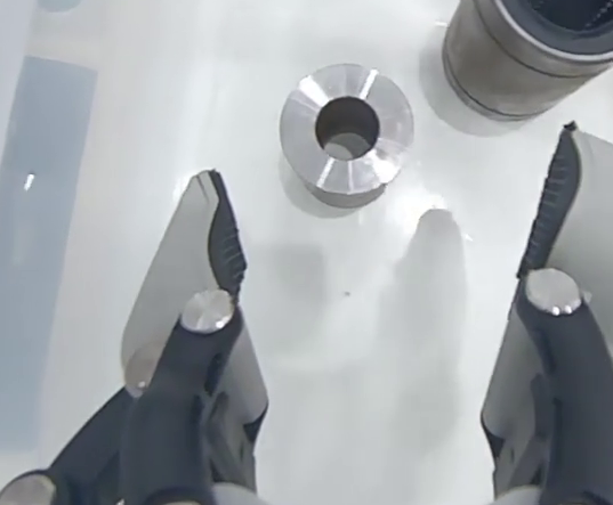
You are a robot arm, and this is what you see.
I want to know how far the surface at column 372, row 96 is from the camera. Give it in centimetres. 15.0cm
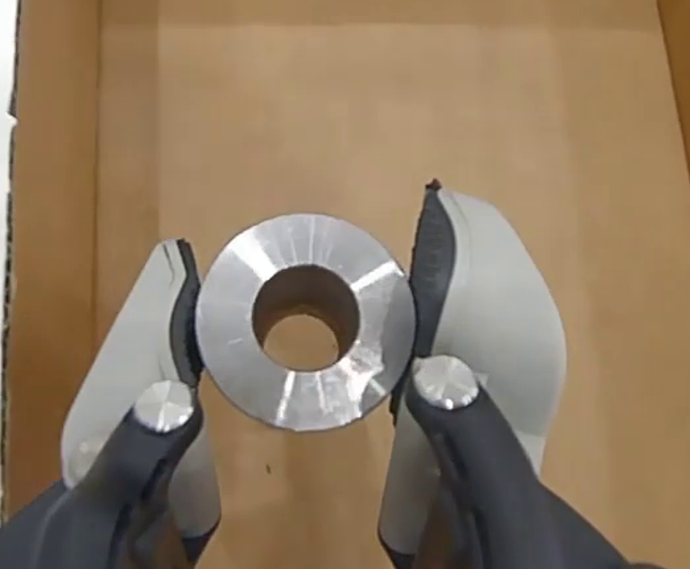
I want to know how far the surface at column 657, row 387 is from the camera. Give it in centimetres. 20.4cm
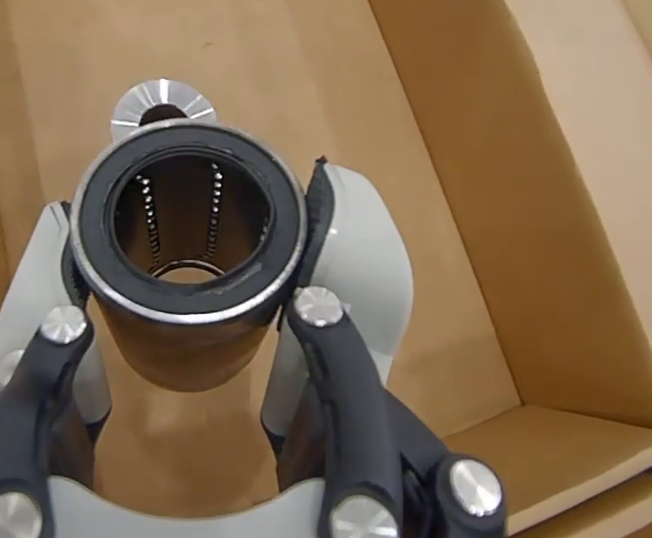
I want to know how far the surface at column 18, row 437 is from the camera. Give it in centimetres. 6.4cm
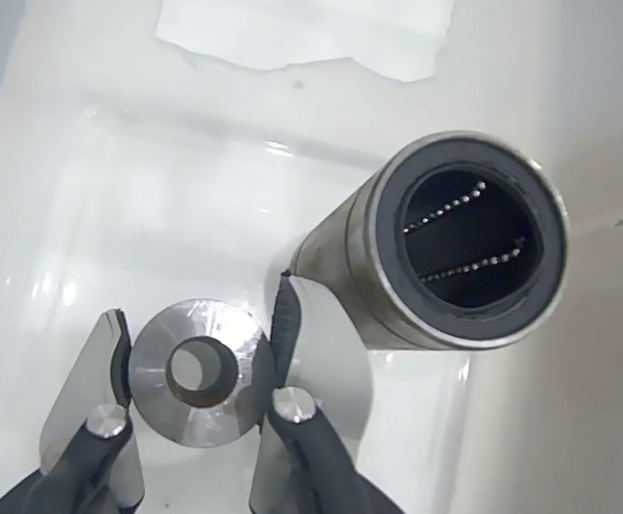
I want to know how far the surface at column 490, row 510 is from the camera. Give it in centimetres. 14.9cm
